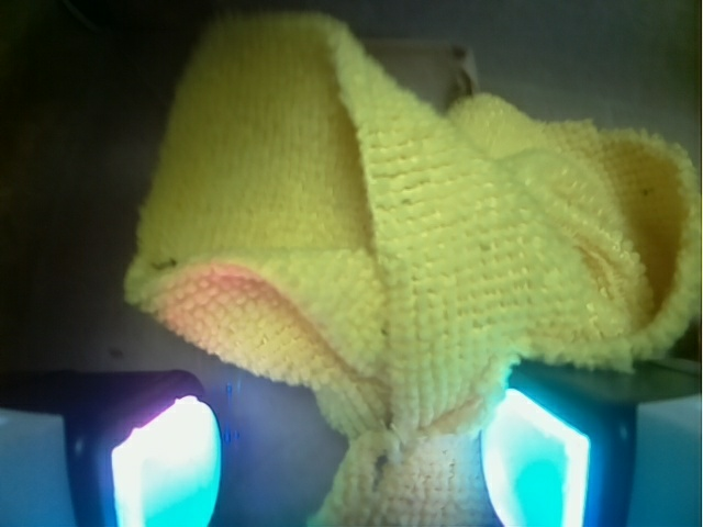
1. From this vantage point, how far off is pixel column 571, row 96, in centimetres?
Somewhere near 8.9 centimetres.
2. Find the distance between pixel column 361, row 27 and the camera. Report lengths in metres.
0.086 metres.
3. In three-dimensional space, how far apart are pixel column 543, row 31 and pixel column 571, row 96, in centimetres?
Looks like 1.8 centimetres.
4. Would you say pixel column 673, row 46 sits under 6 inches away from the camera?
yes
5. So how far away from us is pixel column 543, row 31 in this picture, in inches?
It's 3.4 inches away.
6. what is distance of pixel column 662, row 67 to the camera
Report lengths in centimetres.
Close to 8.6 centimetres.
